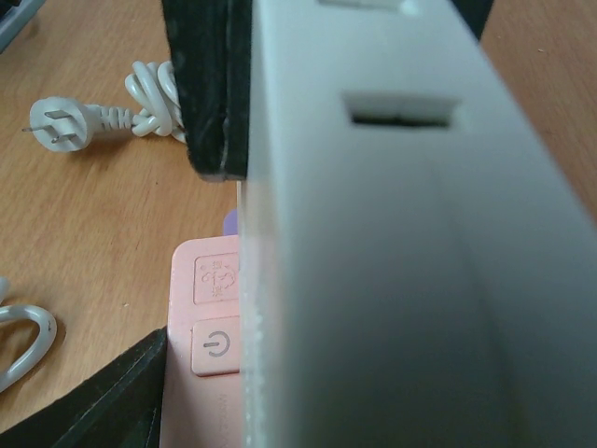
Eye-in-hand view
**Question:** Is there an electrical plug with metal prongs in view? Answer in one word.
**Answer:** Yes

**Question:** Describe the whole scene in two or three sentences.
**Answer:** A large pale grey gripper body with black parts fills much of the view, looking down at a wood-grain surface. Next to it is a pink object with a power symbol on a button, partly hidden by the gripper. A white plug with a bundled cord lies further back, and another piece of white cord is at the left edge.

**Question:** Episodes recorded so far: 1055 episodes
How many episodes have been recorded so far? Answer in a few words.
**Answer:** 1055 episodes

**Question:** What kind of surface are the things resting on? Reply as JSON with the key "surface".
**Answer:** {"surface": "brown wood-grain surface"}

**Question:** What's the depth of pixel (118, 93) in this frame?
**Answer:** roughly 277mm

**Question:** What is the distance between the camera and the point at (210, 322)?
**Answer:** roughly 86mm

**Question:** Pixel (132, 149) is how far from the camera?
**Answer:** roughly 244mm

